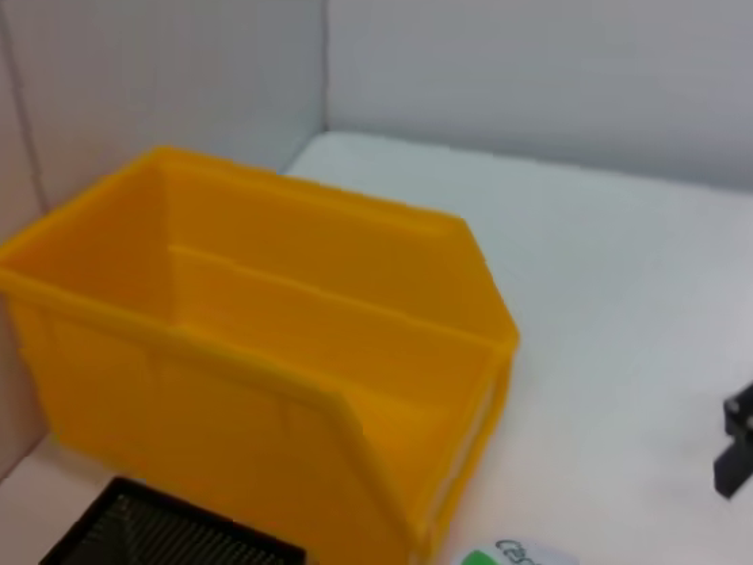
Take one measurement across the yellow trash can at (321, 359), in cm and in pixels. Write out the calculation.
Real size ≈ 24.0 cm
Edge pixels: (31, 226), (488, 436)
Size in pixels = √((488 - 31)² + (436 - 226)²) = 503 px
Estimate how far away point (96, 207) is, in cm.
42.1
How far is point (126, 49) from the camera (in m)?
0.453
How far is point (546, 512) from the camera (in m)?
0.395
